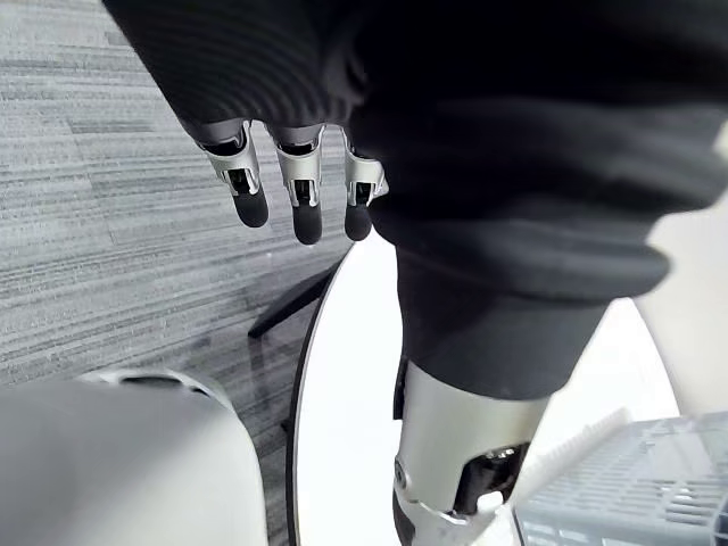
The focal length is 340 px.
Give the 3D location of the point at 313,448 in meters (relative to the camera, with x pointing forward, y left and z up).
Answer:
(0.264, 0.044, -0.125)

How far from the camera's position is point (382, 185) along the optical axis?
0.13 m

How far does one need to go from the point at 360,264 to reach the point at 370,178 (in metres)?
0.19

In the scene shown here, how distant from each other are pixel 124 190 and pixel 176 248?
134 millimetres

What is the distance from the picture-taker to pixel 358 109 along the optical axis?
0.214 feet

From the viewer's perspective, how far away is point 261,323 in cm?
66.4

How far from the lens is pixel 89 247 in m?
0.57

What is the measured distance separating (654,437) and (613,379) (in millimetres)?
161

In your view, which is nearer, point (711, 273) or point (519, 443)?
point (519, 443)

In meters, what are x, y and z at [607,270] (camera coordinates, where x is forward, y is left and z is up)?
(0.053, -0.037, 0.002)

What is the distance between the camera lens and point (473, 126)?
0.05m

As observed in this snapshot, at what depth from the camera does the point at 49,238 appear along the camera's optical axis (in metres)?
0.55

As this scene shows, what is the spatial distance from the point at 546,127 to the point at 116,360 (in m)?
0.68

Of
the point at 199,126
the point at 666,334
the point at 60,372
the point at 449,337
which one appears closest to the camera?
the point at 449,337

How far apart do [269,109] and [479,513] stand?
0.10 m

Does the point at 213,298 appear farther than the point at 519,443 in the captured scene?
Yes

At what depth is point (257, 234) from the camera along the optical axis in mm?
728

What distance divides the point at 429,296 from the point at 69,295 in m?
0.68

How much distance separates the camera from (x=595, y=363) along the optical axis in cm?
54.9

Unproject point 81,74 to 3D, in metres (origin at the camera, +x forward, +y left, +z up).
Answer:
(0.637, 0.538, 0.394)

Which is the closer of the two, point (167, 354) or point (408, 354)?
point (408, 354)

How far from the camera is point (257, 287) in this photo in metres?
0.70

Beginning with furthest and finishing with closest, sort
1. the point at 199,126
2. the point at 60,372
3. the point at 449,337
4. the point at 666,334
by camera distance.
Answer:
the point at 666,334 > the point at 60,372 > the point at 199,126 > the point at 449,337
